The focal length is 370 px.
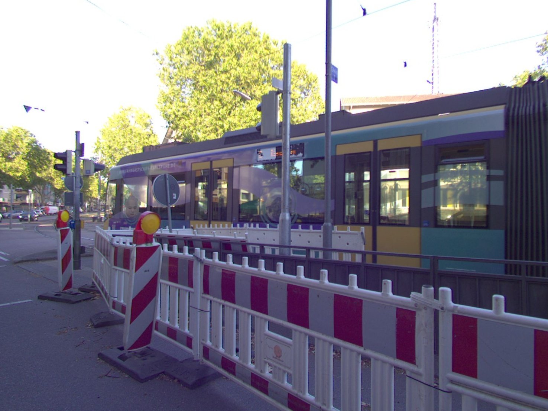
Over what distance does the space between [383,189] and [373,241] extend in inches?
34.8

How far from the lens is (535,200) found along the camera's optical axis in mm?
4998

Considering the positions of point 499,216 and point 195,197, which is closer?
point 499,216

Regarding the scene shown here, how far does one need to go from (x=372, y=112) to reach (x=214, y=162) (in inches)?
157

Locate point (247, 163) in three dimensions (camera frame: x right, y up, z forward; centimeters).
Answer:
(-60, 91, 827)

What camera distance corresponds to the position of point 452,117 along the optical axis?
18.5 feet

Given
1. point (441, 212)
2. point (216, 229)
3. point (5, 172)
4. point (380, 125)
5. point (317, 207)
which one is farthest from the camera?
point (5, 172)

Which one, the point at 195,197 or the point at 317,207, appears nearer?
the point at 317,207

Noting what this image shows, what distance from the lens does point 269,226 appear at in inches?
259

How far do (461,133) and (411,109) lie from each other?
0.98m

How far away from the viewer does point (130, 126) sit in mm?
60617

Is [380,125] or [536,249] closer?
[536,249]

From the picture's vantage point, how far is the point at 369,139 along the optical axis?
6.48 m

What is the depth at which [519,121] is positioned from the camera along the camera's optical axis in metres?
5.24

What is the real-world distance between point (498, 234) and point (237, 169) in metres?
5.22

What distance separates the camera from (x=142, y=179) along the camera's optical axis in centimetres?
1087

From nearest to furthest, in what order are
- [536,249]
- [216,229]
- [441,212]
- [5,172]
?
[536,249] → [441,212] → [216,229] → [5,172]

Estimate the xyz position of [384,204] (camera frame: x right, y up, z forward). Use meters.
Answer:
(1.83, 0.02, 6.19)

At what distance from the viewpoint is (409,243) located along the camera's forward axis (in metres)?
5.96

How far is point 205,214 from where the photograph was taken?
1047 cm

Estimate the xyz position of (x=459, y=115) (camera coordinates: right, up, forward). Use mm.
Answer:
(2752, 1304, 5605)

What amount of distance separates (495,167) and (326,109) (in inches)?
106

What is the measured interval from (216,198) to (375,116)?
410cm
